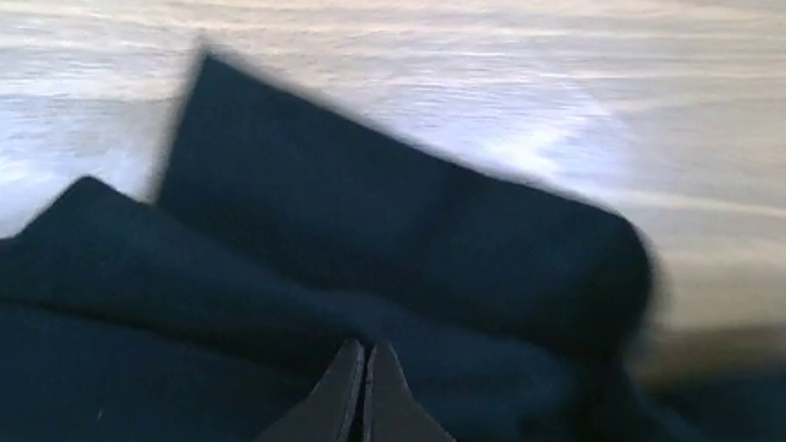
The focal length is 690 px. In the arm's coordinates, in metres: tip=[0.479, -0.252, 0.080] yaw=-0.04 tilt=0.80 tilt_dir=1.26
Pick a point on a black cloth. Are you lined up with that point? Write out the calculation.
Black cloth: at (128, 333)
Where the gripper would land if lowered straight down: (328, 318)
Offset right in the picture ~ -0.055 m
Offset up in the picture ~ -0.003 m
Picture right, in the arm's axes = (cos(yaw), sin(yaw)) = (cos(-0.04), sin(-0.04)) = (0.999, -0.040)
Picture up, in the arm's axes = (-sin(yaw), cos(yaw)) = (0.040, 0.999)
Move = offset right * picture right + offset up * picture up = -0.055 * (0.999, -0.040) + (-0.003) * (0.040, 0.999) = (-0.055, -0.001) m
Target = tip + move = (0.479, -0.252) + (-0.055, -0.001) = (0.424, -0.253) m
Distance to move = sqrt((-0.055)**2 + (-0.001)**2) = 0.055 m
Lined up (within 0.02 m)? 0.055 >= 0.02, so no
